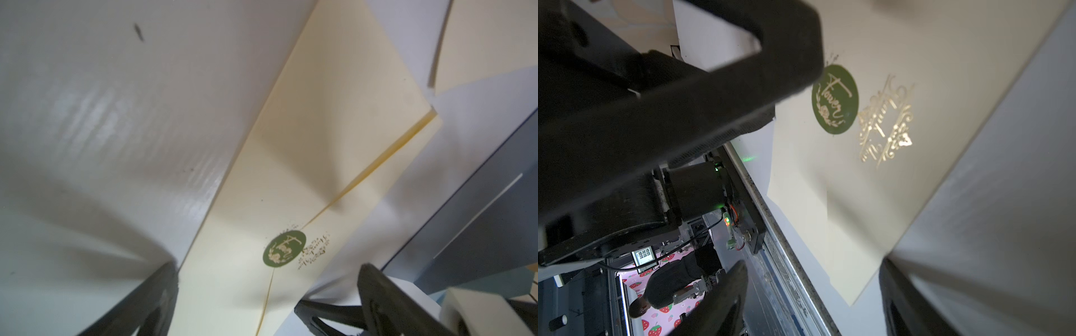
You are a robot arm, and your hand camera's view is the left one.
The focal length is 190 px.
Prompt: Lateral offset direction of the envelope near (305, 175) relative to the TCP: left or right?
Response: Right

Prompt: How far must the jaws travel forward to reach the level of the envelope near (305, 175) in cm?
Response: 3.1 centimetres

